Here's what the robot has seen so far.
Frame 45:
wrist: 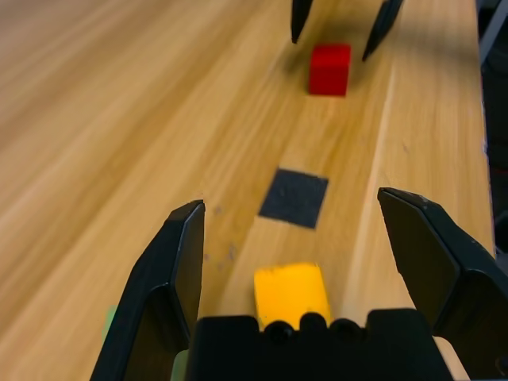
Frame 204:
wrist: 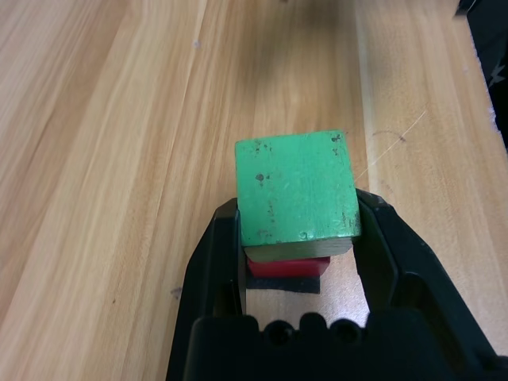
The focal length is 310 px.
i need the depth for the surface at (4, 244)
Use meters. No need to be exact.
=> 0.21m
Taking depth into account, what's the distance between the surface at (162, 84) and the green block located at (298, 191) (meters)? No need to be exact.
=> 0.19m
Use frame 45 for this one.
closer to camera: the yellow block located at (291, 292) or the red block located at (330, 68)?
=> the yellow block
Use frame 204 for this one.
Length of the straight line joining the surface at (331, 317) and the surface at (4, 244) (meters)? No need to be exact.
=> 0.21m
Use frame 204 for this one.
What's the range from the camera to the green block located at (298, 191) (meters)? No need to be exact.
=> 0.11m
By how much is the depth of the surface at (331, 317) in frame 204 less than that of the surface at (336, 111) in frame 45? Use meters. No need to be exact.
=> 0.15m
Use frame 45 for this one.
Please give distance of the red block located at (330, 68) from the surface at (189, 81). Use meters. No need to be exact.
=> 0.17m
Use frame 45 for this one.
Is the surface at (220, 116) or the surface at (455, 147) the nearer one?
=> the surface at (455, 147)
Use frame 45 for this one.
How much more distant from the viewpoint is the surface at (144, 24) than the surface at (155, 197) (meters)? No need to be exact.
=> 0.19m
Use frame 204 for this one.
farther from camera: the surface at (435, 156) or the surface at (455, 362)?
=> the surface at (435, 156)
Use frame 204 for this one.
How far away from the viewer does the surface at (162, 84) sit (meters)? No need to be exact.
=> 0.26m
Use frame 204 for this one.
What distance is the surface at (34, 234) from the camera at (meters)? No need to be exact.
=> 0.21m
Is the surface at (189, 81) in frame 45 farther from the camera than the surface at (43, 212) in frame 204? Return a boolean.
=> true
